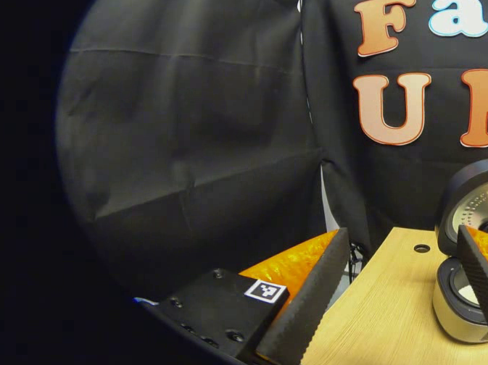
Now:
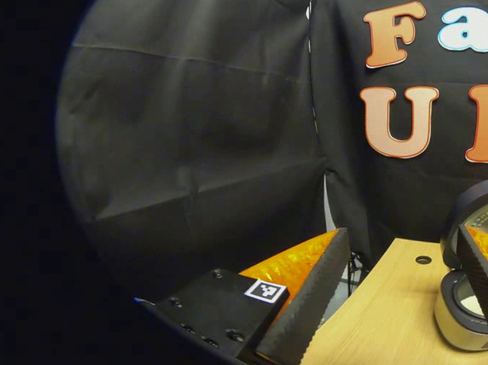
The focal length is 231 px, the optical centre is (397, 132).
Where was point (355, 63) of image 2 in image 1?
[347, 52]
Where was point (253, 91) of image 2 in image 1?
[246, 84]
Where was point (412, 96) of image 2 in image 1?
[404, 83]
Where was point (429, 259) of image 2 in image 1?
[427, 248]
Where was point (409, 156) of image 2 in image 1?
[403, 142]
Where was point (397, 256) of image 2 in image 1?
[395, 245]
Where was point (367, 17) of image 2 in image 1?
[357, 7]
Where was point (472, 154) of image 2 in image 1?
[467, 139]
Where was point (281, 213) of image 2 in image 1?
[278, 204]
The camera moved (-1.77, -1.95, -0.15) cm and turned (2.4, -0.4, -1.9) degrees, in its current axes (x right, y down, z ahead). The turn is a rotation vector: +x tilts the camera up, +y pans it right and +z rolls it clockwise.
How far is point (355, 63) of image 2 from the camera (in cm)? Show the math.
Match in image 1: (347, 52)
Lens distortion: too large to triangulate
Depth: about 99.3 cm
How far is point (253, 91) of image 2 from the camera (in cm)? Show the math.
Match in image 1: (246, 84)
Lens distortion: too large to triangulate
Depth: about 68.9 cm
